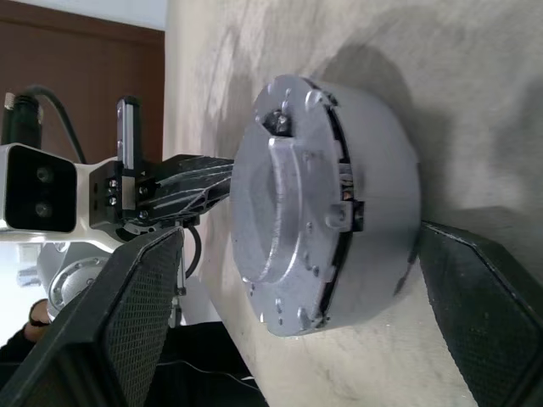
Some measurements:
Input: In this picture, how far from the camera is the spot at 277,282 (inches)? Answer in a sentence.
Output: The spot at 277,282 sits 4.1 inches from the camera.
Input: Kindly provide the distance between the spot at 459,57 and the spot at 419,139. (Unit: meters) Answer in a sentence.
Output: The spot at 459,57 and the spot at 419,139 sit about 0.024 meters from each other.
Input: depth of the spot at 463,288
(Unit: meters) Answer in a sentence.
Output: The distance from the camera to the spot at 463,288 is 0.074 meters.
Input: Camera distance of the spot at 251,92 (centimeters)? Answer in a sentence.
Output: The spot at 251,92 is at a depth of 22.3 centimeters.
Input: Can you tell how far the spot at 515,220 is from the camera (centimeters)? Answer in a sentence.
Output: The estimated depth of the spot at 515,220 from the camera is 8.1 centimeters.
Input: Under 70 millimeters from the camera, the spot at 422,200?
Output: No.
